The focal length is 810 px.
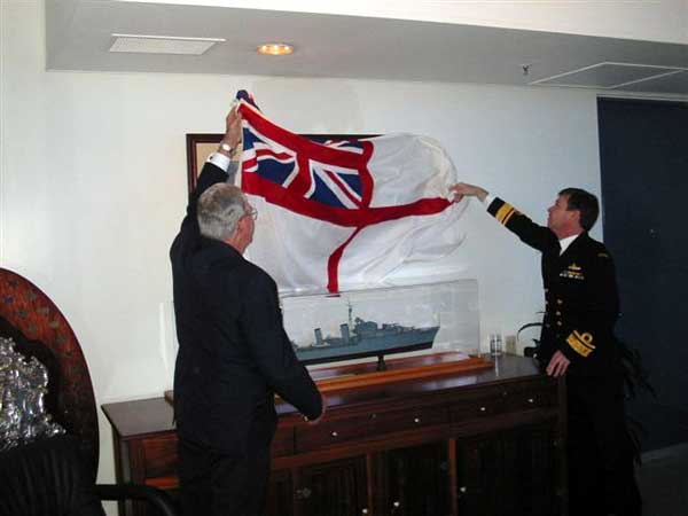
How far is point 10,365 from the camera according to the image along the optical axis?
2.84 m

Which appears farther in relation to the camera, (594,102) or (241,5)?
(594,102)

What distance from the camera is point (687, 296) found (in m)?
5.01

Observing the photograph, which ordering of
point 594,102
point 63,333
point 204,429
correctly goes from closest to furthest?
point 204,429, point 63,333, point 594,102

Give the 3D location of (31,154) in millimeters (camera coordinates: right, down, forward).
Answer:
(-1199, -398, 3121)

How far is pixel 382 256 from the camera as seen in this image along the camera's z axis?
3.51 metres

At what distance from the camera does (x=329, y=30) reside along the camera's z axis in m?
2.82

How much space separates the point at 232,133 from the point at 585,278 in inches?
66.7

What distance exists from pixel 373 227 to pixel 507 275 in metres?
1.04

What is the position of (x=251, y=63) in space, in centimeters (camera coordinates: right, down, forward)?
(-37, -78, 327)

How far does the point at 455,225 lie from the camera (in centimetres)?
371

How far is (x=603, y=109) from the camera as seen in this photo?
462cm

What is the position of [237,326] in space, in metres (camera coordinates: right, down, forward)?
(-0.32, 0.20, 2.44)

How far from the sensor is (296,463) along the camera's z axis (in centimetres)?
305

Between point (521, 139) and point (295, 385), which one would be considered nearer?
point (295, 385)

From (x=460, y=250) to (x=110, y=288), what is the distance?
1.70 metres

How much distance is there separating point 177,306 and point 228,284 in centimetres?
29

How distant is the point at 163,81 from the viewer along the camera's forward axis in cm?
334

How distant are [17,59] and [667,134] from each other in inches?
145

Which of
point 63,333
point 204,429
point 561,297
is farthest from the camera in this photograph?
point 561,297

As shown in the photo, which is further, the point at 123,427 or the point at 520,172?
the point at 520,172

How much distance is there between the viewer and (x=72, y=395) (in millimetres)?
3141

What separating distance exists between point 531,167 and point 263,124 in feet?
5.57
